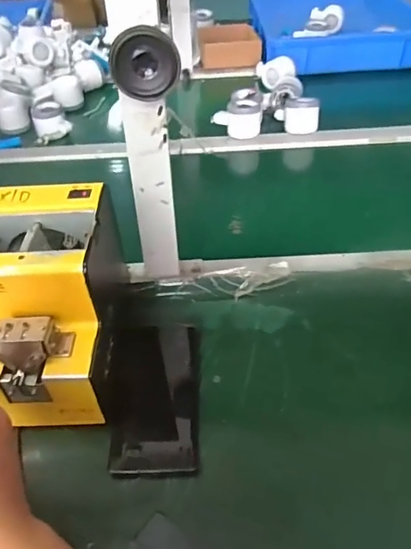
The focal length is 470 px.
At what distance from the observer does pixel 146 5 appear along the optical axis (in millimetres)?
370

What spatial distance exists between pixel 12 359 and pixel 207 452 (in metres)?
0.186

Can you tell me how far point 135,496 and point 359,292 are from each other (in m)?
0.318

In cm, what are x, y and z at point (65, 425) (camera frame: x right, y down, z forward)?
(-12.7, 13.6, 41.9)

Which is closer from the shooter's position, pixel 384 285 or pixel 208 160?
pixel 384 285

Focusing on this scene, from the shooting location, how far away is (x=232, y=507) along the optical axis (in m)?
0.379

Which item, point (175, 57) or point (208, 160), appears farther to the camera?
point (208, 160)

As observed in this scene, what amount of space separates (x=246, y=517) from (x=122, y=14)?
1.354ft

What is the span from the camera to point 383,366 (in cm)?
45.6

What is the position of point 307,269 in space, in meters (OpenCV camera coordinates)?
(0.119, -0.006, 0.549)

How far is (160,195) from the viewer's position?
19.05 inches

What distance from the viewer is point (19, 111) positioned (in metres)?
0.901

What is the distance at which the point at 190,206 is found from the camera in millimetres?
1254

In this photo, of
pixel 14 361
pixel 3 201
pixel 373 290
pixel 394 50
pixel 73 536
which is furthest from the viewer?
pixel 394 50

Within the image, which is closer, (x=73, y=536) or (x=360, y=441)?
(x=73, y=536)

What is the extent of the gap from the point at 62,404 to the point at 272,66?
837 mm

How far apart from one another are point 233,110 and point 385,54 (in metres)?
0.436

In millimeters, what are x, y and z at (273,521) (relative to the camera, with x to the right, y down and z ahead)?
(57, 204, 382)

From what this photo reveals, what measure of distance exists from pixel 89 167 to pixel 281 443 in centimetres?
61.8

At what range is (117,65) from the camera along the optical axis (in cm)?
37.0

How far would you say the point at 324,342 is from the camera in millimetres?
482

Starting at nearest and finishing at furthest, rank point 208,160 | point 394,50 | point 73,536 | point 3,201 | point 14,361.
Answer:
point 73,536 < point 14,361 < point 3,201 < point 394,50 < point 208,160

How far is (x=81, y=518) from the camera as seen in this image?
36.6cm
